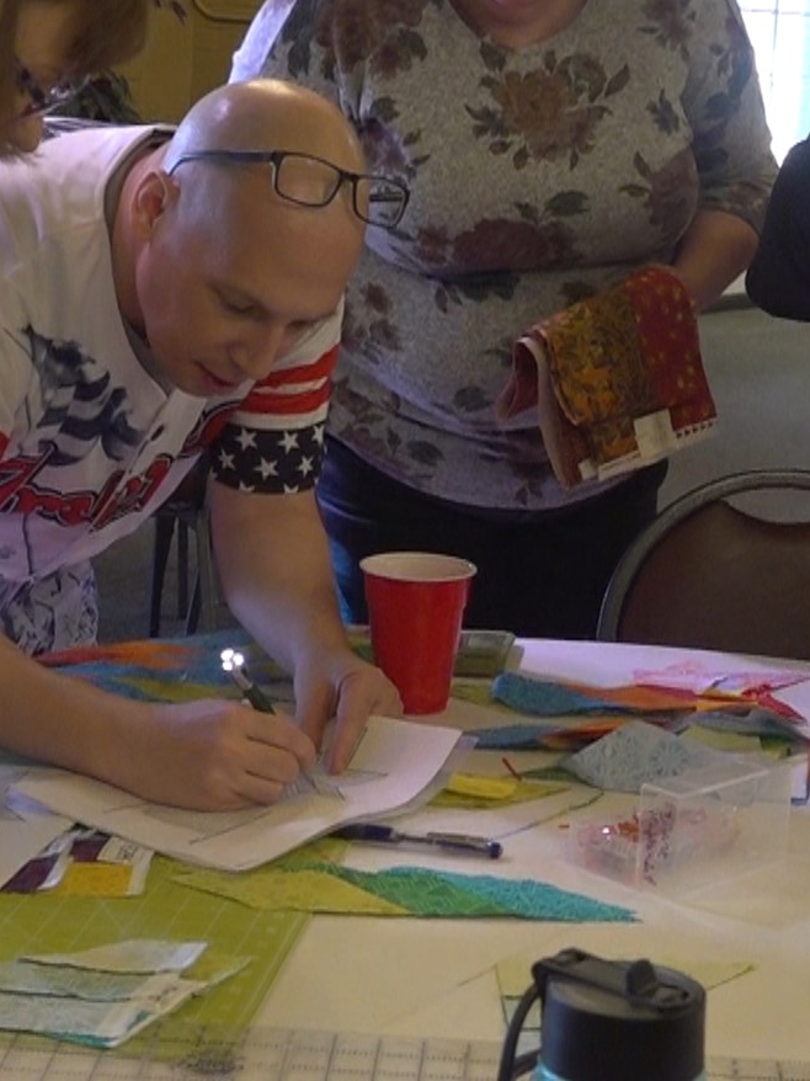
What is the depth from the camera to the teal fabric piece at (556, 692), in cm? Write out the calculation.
Edges: (492, 686), (637, 714)
Actual size across the line of sight ≈ 13.0 cm
Size in the image = √((637 − 492)² + (714 − 686)²) = 148 px
Focal length ≈ 2110 px
Depth = focal length × actual size / size in the image = 2110 × 13.0 / 148 = 185.3 cm
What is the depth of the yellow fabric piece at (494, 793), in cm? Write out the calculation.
Edges: (444, 785), (562, 792)
Actual size across the line of sight ≈ 9.2 cm
Size in the image = √((562 − 444)² + (792 − 785)²) = 118 px
Depth = focal length × actual size / size in the image = 2110 × 9.2 / 118 = 164.5 cm
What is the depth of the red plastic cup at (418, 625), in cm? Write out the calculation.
Edges: (418, 552), (418, 717)
Actual size across the line of sight ≈ 14.1 cm
Size in the image = 717 − 552 = 165 px
Depth = focal length × actual size / size in the image = 2110 × 14.1 / 165 = 180.3 cm
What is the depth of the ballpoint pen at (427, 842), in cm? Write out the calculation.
Edges: (335, 831), (503, 852)
Actual size across the line of sight ≈ 12.3 cm
Size in the image = √((503 − 335)² + (852 − 831)²) = 169 px
Depth = focal length × actual size / size in the image = 2110 × 12.3 / 169 = 153.6 cm
